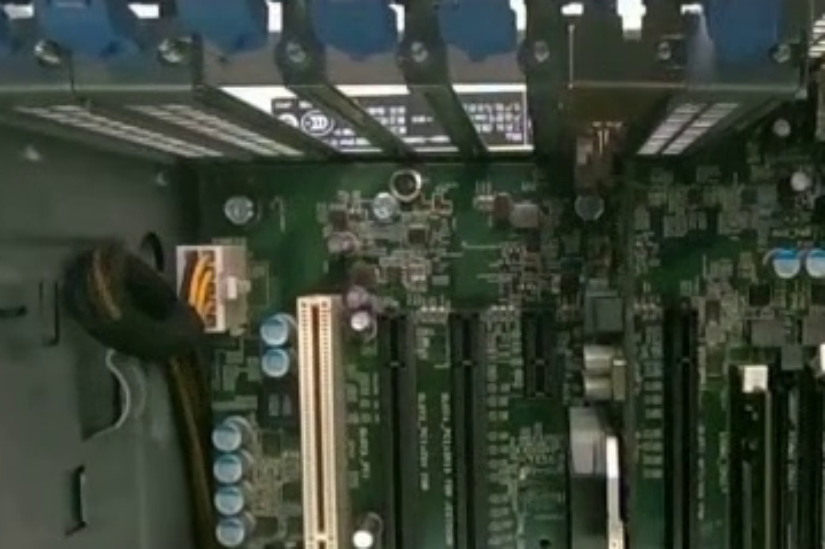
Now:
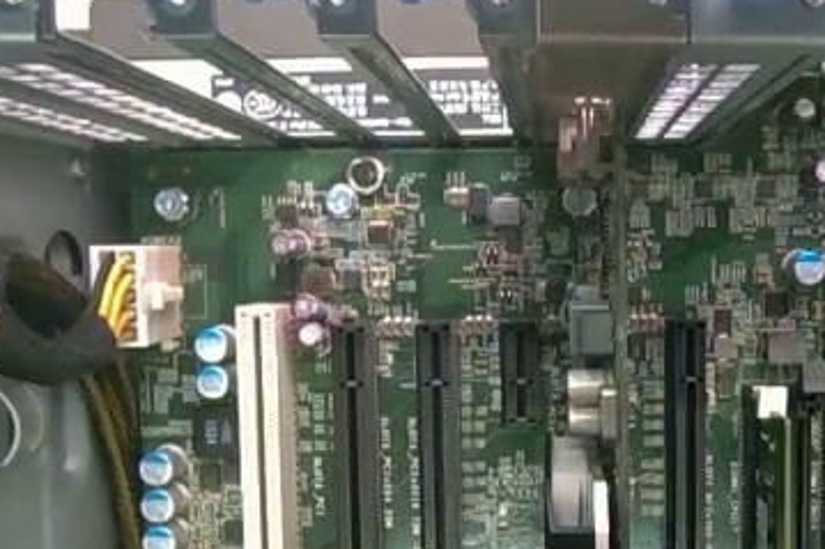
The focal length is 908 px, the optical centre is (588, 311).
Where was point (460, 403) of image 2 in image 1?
[487, 381]
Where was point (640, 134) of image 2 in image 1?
[642, 151]
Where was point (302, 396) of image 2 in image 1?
[350, 375]
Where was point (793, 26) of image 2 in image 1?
[765, 78]
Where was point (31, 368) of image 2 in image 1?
[143, 347]
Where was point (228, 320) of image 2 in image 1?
[288, 309]
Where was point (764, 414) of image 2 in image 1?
[748, 389]
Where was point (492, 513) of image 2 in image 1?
[514, 476]
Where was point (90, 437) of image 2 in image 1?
[170, 410]
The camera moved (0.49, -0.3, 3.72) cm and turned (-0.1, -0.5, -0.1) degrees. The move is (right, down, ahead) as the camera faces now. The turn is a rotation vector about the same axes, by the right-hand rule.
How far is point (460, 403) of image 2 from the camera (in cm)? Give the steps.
In image 1: (487, 381)
Lens distortion: small
Corrected for the turn = (487, 381) rotated by (0.1, 0.5, 0.1) degrees = (495, 379)
Shift in x = 495 − 460 = 35 px
Pixels from centre = 495 − 588 = -93 px
Depth = (focal length × move right − pixels from centre × move ahead) ÷ shift = (908 × 0.49 − (-93) × 3.72) ÷ 35 = (444.92 − (-345.96)) ÷ 35 = 790.88 ÷ 35 = 22.6 cm
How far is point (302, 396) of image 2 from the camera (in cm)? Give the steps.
In image 1: (350, 375)
Lens distortion: small
Corrected for the turn = (350, 375) rotated by (0.1, 0.5, 0.1) degrees = (358, 373)
Shift in x = 358 − 302 = 56 px
Pixels from centre = 358 − 588 = -230 px
Depth = (focal length × move right − pixels from centre × move ahead) ÷ shift = (908 × 0.49 − (-230) × 3.72) ÷ 56 = (444.92 − (-855.6)) ÷ 56 = 1300.52 ÷ 56 = 23.2 cm
